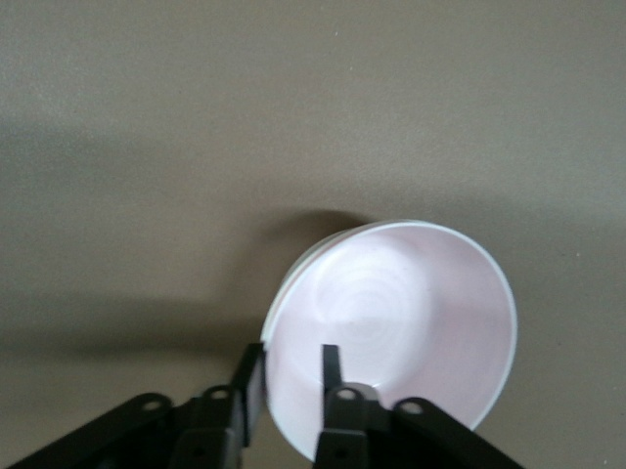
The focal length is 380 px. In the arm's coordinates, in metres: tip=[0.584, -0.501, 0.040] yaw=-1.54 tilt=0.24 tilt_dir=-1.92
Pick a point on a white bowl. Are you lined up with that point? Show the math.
White bowl: pixel (414, 303)
Where the gripper would land: (287, 365)
Offset right in the picture ≈ 0.070 m
Offset up in the picture ≈ 0.020 m
Picture right, in the arm's axes = (cos(yaw), sin(yaw)) = (cos(-1.54), sin(-1.54)) = (0.031, -1.000)
Picture up, in the arm's axes = (-sin(yaw), cos(yaw)) = (1.000, 0.031)
Move = offset right * picture right + offset up * picture up = 0.070 * (0.031, -1.000) + 0.020 * (1.000, 0.031) = (0.022, -0.069) m
Goal = tip + move = (0.584, -0.501) + (0.022, -0.069) = (0.606, -0.570) m
Length of the move = sqrt(0.022^2 + (-0.069)^2) = 0.072 m
Lined up (within 0.02 m)? 0.072 >= 0.02, so no
